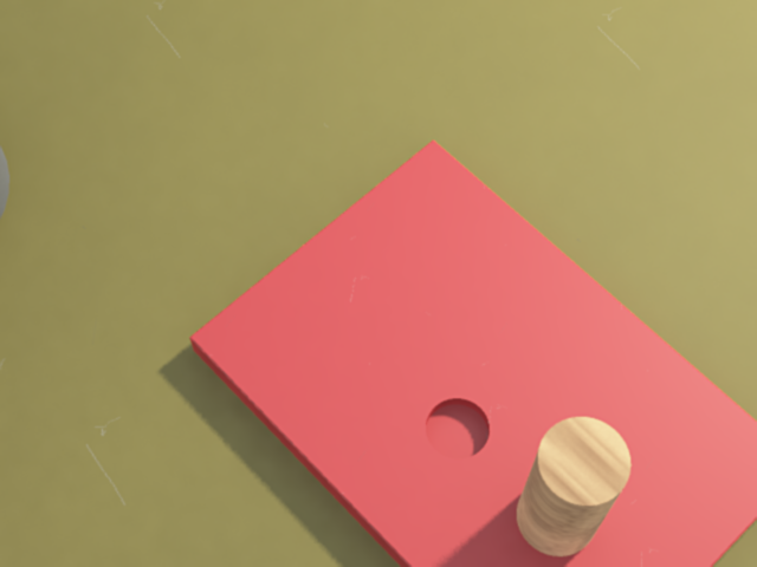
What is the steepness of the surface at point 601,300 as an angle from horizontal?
~0 degrees
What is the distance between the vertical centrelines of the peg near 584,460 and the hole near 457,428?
~4 centimetres
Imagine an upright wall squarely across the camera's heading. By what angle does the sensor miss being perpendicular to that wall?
~27 degrees
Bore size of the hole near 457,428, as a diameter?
~2 centimetres
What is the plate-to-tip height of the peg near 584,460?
~5 centimetres
